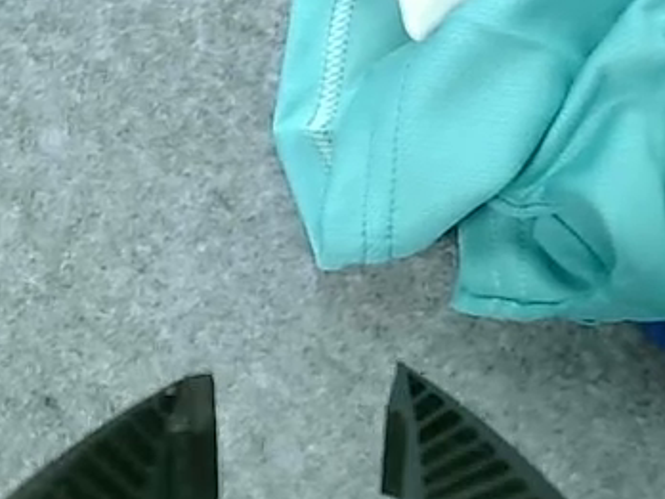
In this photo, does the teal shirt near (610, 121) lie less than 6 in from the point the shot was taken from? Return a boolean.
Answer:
false
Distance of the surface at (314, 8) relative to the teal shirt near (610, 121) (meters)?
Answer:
0.089
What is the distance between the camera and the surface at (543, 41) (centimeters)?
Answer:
19.1
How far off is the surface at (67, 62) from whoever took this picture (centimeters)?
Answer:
25.5
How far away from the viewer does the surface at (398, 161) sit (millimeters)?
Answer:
201
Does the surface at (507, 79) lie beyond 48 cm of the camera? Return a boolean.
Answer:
false
